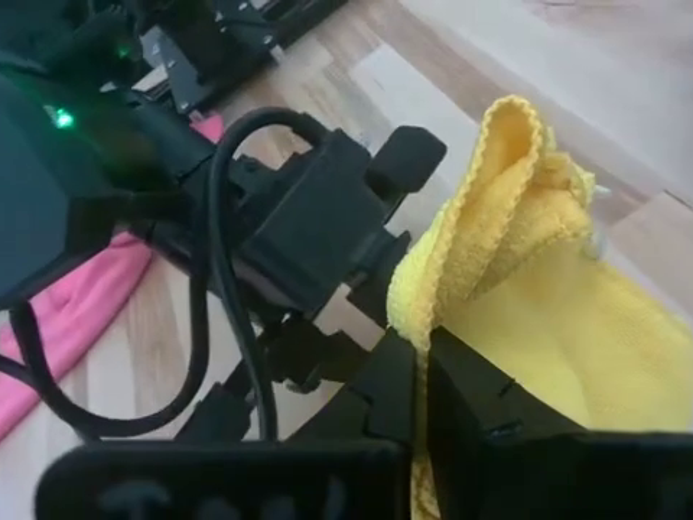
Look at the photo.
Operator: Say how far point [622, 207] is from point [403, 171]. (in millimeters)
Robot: 119 mm
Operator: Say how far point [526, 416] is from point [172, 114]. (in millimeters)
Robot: 195 mm
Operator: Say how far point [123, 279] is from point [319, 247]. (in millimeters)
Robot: 296 mm
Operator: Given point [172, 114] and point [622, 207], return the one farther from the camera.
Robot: Point [622, 207]
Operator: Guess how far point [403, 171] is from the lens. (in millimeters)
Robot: 222 mm
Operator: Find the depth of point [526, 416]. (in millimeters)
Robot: 63 mm
